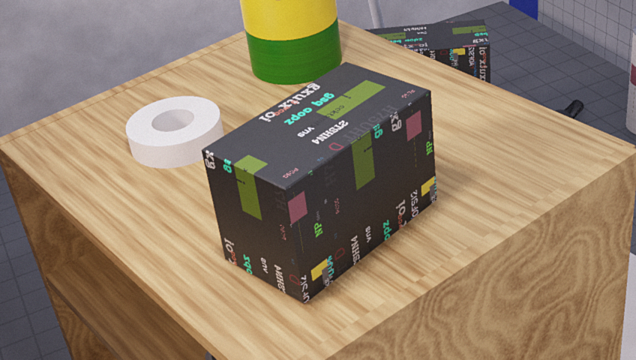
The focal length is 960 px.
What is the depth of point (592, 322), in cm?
69.1
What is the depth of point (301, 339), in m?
0.53
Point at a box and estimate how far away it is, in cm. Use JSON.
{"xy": [322, 178], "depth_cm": 52.2}
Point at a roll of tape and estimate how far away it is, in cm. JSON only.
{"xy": [176, 143], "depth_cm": 67.5}
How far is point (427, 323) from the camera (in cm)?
55.9
